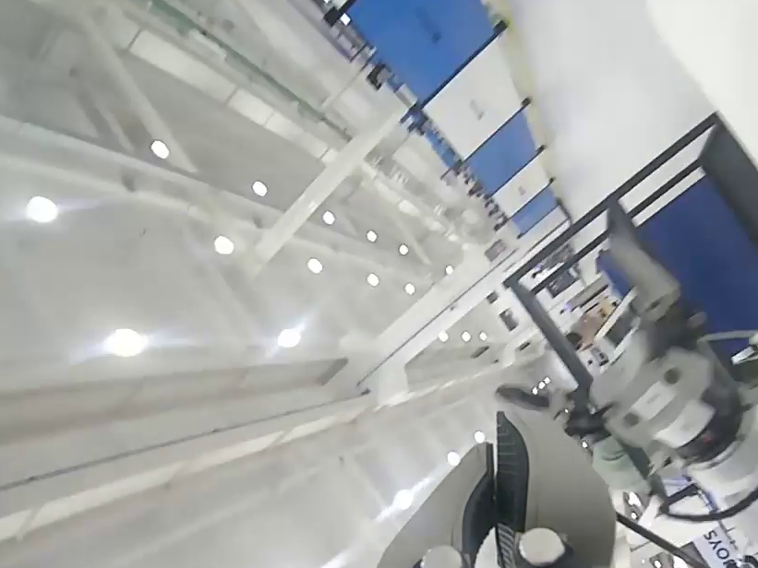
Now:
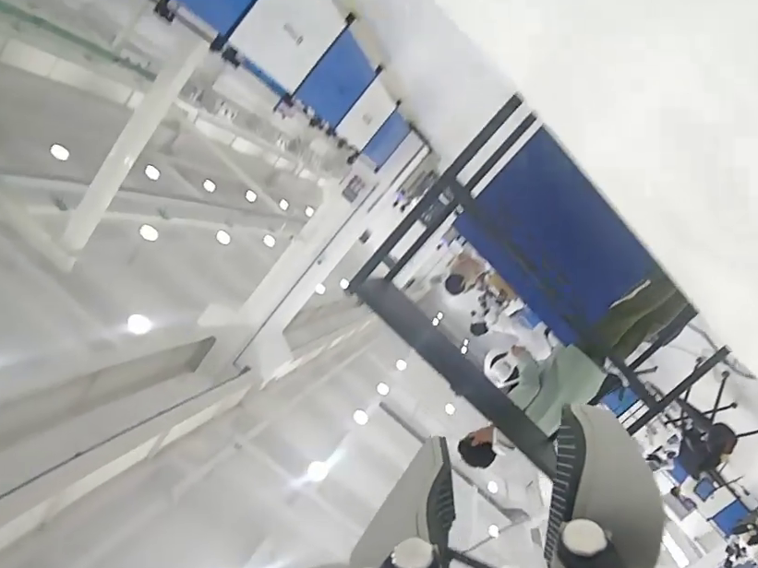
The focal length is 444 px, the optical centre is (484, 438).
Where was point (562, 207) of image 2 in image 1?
[705, 258]
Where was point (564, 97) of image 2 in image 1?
[756, 80]
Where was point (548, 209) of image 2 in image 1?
[691, 258]
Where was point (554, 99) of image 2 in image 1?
[746, 85]
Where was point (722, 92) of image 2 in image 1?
out of view
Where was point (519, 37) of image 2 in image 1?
[727, 35]
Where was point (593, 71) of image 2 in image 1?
out of view
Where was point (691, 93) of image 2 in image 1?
out of view
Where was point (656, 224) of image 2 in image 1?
out of view
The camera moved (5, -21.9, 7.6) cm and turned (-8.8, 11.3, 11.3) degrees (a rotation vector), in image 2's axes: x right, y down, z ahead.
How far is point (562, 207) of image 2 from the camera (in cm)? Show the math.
Same point in image 1: (705, 258)
Lens distortion: small
Corrected for the turn = (705, 258) rotated by (8.8, -11.3, -11.3) degrees = (572, 156)
Parallax in y = 156 − 207 = -51 px
Pixels from centre = 156 − 438 = -282 px
Depth = (focal length × move down − pixels from centre × move ahead) ÷ parallax = (444 × (-21.9) − (-282) × 7.6) ÷ (-51) = (-9723.6 − (-2143.2)) ÷ (-51) = -7580.4 ÷ (-51) = 148.6 cm
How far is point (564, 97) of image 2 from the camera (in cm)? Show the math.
Same point in image 1: (756, 80)
Lens distortion: too large to triangulate
Estimated depth ≈ 36.6 cm
